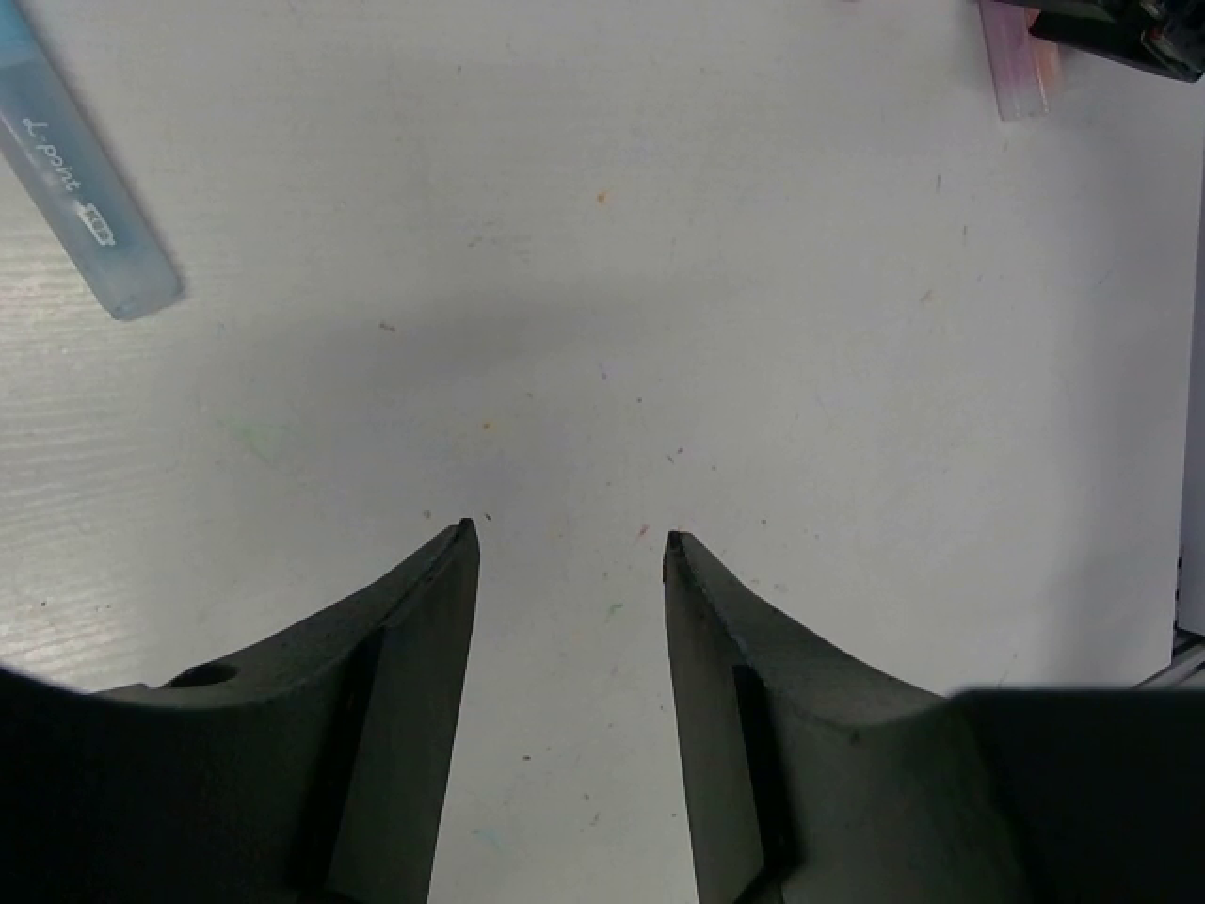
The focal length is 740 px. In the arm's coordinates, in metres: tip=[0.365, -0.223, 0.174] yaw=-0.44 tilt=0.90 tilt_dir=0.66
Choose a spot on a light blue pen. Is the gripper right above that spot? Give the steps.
Light blue pen: at (51, 149)
Going straight down, the gripper lands at: (387, 464)
Error right in the picture ≈ -0.100 m
Error up in the picture ≈ 0.099 m
Picture right, in the arm's axes = (cos(yaw), sin(yaw)) = (cos(-0.44), sin(-0.44)) = (0.905, -0.426)
Picture up, in the arm's axes = (-sin(yaw), cos(yaw)) = (0.426, 0.905)
Move = error right · picture right + error up · picture up = -0.100 · (0.905, -0.426) + 0.099 · (0.426, 0.905) = (-0.048, 0.132) m
New position = tip + move = (0.365, -0.223) + (-0.048, 0.132) = (0.317, -0.091) m
Length of the move = √((-0.048)² + 0.132²) = 0.140 m
Lined up (within 0.02 m)? 0.140 ≥ 0.02, so no
